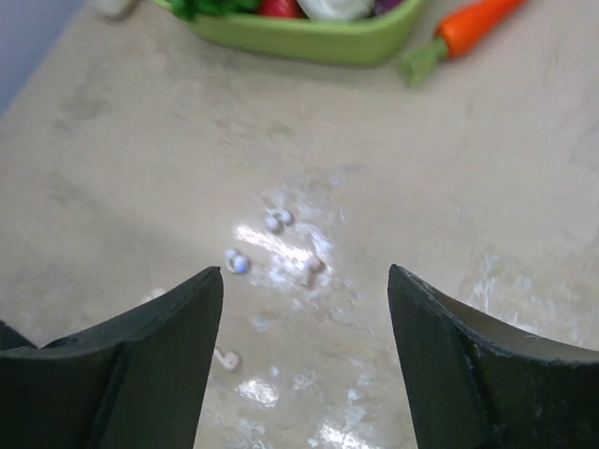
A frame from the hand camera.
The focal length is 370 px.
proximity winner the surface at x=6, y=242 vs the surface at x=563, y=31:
the surface at x=563, y=31
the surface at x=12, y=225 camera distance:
0.493 m
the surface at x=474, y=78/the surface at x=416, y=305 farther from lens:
the surface at x=474, y=78
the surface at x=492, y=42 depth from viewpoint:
0.409 m
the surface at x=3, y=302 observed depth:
0.455 m
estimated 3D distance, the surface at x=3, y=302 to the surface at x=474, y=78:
0.622 m
